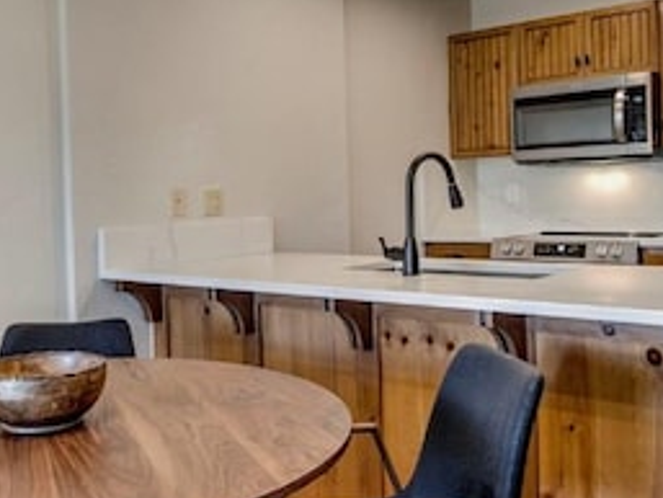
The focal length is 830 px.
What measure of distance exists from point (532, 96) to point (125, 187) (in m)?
2.59

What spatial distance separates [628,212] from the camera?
496 centimetres

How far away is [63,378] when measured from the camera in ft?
4.87

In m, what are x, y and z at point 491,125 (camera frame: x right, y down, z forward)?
(0.97, -0.76, 5.09)

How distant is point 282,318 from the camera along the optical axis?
288 cm

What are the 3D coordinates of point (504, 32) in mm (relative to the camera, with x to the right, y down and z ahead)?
(1030, -1312, 5004)

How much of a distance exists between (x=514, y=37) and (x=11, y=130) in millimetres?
3158

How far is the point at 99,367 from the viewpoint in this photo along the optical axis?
1.60 m

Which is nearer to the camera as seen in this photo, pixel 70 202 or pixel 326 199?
pixel 70 202

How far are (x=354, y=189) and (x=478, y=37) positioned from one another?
1396 millimetres

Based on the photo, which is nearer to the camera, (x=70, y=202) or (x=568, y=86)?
(x=70, y=202)

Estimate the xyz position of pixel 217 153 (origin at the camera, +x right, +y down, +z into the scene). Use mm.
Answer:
(-510, -428, 3630)

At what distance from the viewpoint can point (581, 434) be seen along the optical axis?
222cm

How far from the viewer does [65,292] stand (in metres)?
3.11

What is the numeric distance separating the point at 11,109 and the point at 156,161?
0.64 m

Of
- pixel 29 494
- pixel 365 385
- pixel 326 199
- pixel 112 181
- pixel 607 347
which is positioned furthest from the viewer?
pixel 326 199

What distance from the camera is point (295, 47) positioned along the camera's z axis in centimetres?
399

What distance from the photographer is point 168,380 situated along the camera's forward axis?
1918mm

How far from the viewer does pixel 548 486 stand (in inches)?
90.8

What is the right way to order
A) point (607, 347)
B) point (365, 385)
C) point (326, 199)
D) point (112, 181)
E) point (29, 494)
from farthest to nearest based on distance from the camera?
1. point (326, 199)
2. point (112, 181)
3. point (365, 385)
4. point (607, 347)
5. point (29, 494)

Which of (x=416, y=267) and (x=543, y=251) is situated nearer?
(x=416, y=267)

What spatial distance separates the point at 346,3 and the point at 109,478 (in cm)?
358

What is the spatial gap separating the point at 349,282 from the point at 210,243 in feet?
3.89
